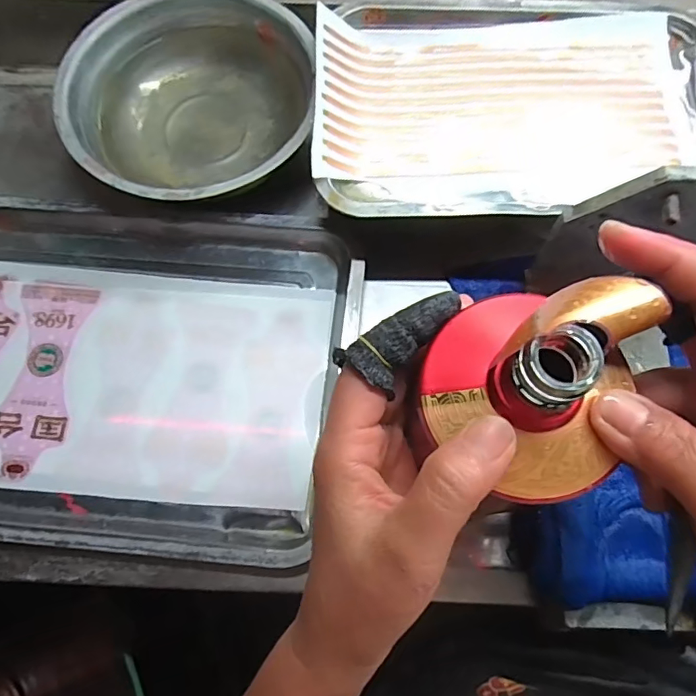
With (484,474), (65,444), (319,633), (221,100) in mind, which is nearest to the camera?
(484,474)

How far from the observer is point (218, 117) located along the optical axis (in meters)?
0.46

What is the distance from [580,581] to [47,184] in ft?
1.66

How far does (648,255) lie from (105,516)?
0.35 metres

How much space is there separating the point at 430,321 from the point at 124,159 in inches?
13.78

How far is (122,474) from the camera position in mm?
354

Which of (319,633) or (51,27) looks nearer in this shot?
(319,633)

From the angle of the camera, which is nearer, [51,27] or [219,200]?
[219,200]

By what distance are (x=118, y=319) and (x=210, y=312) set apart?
0.07 m

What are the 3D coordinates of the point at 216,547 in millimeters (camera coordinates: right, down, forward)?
(-86, 132, 321)

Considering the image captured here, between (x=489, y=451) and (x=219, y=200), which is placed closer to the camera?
(x=489, y=451)

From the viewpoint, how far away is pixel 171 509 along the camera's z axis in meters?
0.34

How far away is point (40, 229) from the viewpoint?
0.42 meters

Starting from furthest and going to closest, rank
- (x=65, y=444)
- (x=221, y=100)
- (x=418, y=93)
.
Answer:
1. (x=221, y=100)
2. (x=418, y=93)
3. (x=65, y=444)

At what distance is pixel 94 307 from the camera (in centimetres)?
40.4

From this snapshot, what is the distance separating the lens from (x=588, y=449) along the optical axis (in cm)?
17.6

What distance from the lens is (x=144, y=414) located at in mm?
371

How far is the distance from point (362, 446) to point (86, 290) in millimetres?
312

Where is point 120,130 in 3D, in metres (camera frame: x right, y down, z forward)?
(-0.186, -0.175, 0.435)

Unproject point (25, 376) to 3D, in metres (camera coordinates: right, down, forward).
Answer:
(-0.243, 0.023, 0.384)

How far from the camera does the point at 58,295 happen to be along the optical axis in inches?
16.07

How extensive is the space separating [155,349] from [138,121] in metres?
0.20

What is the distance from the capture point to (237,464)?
0.35m
